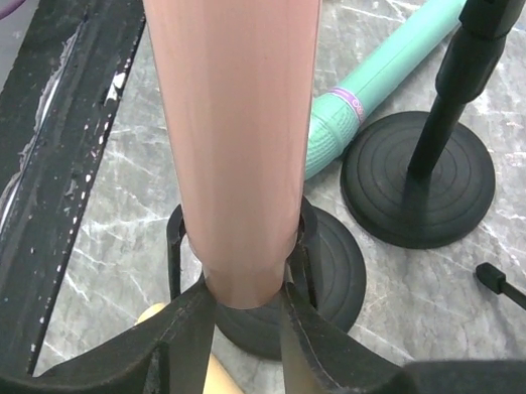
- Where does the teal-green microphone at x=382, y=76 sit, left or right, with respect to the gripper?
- Easy: right.
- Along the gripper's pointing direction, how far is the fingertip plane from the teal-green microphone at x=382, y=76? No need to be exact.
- That'd be 23 centimeters.
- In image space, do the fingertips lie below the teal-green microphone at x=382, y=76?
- Yes.
